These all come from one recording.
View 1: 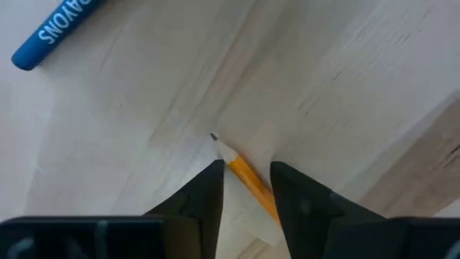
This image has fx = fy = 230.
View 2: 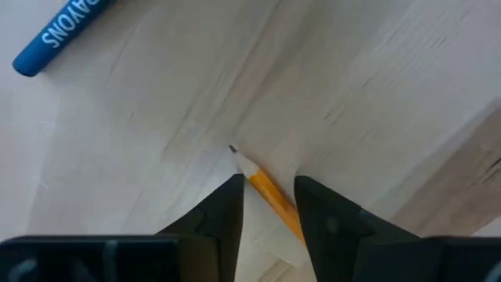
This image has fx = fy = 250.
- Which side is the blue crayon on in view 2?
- Left
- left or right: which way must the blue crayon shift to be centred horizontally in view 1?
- Right
